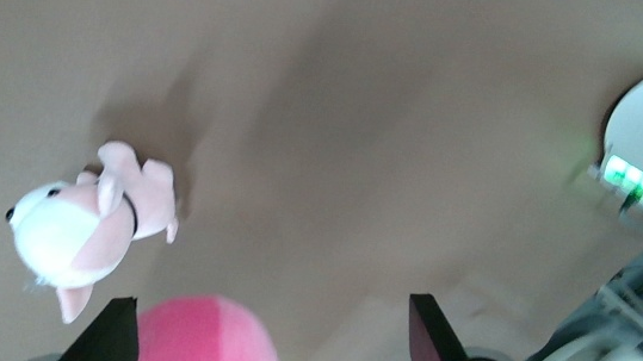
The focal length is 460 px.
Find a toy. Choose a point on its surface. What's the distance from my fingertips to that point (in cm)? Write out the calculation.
Where the fingertips would meet: at (273, 302), depth ≈ 16.4 cm
Toy: at (76, 230), depth ≈ 43.1 cm
Forward = object depth − fingertip depth = 43.1 − 16.4 = 26.7 cm
Right of the fingertips ≈ -20.2 cm
Down from the fingertips ≈ 3.1 cm
Total distance = √(forward² + right² + down²) = √(26.7² + (-20.2)² + 3.1²) = 33.6 cm
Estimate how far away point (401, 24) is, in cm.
54.3
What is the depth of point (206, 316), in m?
0.330
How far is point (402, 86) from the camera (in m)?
0.576
